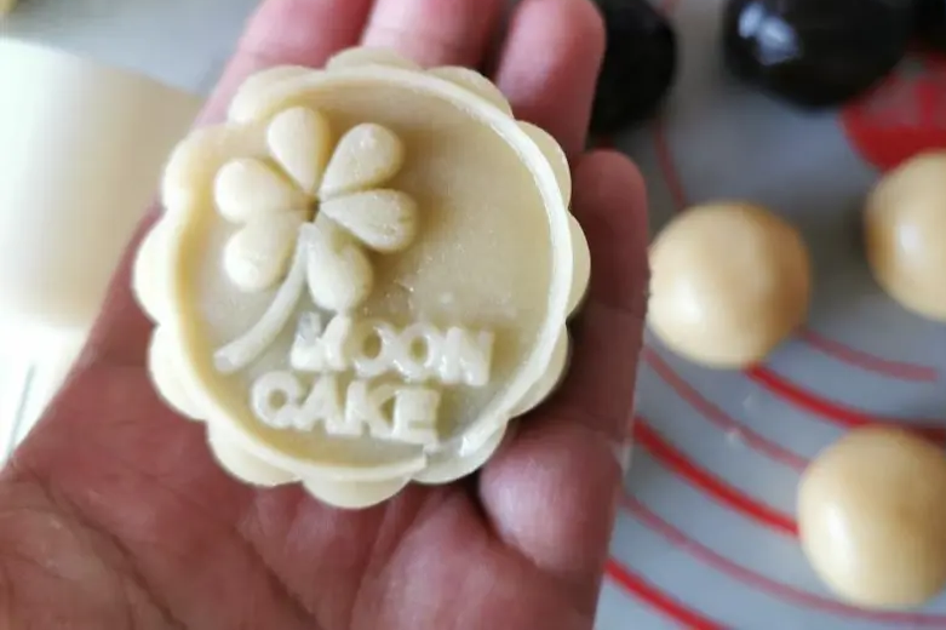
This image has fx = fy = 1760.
Q1. Let me check the distance from point (354, 487) to the dark jujube paste ball at (817, 24). [inches] Write numbers in words.
A1. Five inches

Q2. Depth estimate for the dark jujube paste ball at (817, 24), please. [inches] Write numbers in words.
A2. Twelve inches

Q3. distance from camera to the embossed text moon cake? [inches] Write numbers in words.
A3. Ten inches

Q4. Which of point (847, 326) and point (354, 487) is at the front, depth-wise?
A4. Point (354, 487)

Q5. I want to know how far the pale dough ball at (886, 519) is from the embossed text moon cake at (363, 278). [inches] Write numbers in words.
A5. Four inches

Q6. how far away is the pale dough ball at (886, 519) from the camera in this shot
[inches] Write numbers in words.
A6. Twelve inches

Q7. Find the distance between point (439, 468) and the camera. [inches] Write numbers in words.
A7. Ten inches

